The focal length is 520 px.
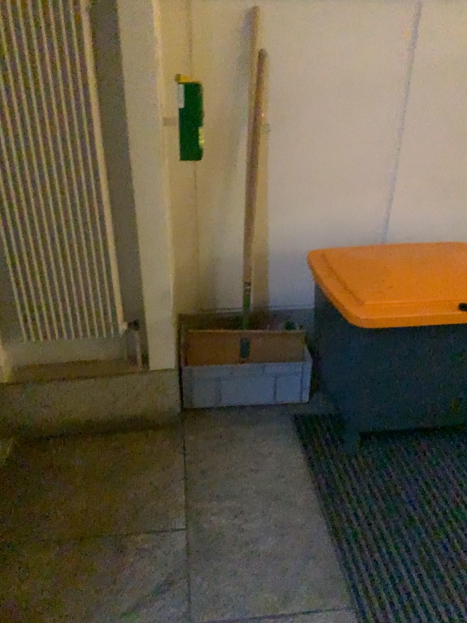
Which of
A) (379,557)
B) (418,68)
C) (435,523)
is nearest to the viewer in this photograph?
(379,557)

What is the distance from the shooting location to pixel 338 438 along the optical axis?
2.18 metres

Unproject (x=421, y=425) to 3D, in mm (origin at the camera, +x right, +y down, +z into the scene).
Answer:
(778, 501, 2135)

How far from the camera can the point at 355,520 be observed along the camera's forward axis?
180 centimetres

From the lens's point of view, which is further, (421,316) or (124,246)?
(124,246)

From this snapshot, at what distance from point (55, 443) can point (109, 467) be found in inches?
11.3

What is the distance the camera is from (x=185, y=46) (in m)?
2.03

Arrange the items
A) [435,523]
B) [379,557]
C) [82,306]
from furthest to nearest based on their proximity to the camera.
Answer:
[82,306] > [435,523] > [379,557]

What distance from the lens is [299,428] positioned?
2.24 m

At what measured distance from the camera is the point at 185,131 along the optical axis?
1.88 meters

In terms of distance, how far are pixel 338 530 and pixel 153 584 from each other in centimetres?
64

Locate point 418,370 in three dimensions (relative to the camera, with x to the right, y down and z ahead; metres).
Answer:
(0.69, 0.24, 1.92)

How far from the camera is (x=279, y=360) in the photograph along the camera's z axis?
91.2 inches

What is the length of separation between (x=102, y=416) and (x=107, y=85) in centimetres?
130

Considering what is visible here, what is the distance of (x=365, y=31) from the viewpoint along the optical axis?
206 cm

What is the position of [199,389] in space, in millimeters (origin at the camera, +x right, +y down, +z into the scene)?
(-149, 380, 2318)

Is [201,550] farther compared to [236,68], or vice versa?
[236,68]

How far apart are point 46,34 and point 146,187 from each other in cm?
55

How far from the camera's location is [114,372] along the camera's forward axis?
2.16m

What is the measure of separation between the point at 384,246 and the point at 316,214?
0.35m

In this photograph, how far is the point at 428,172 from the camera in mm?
2363

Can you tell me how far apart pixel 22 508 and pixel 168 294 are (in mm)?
988

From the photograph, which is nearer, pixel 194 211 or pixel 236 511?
pixel 236 511
